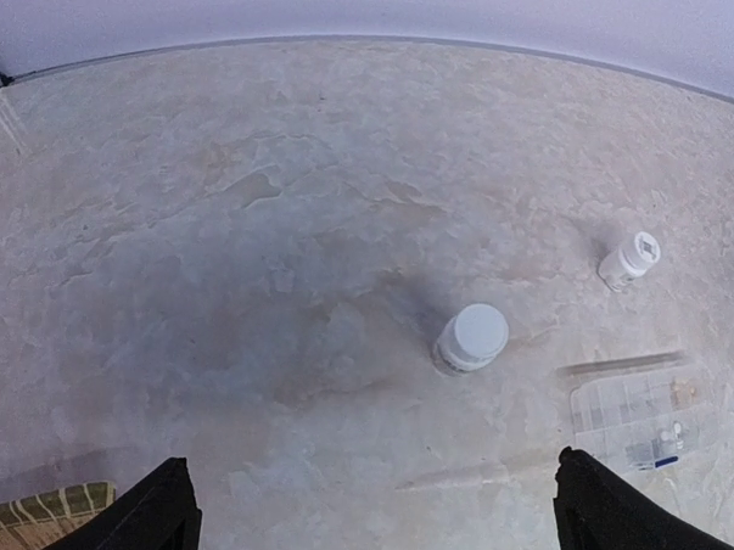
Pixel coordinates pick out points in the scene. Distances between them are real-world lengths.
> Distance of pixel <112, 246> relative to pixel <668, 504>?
approx. 17.7 inches
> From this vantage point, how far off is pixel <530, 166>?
approx. 13.7 inches
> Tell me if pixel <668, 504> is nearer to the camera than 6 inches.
no
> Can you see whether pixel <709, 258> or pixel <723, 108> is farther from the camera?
pixel <723, 108>
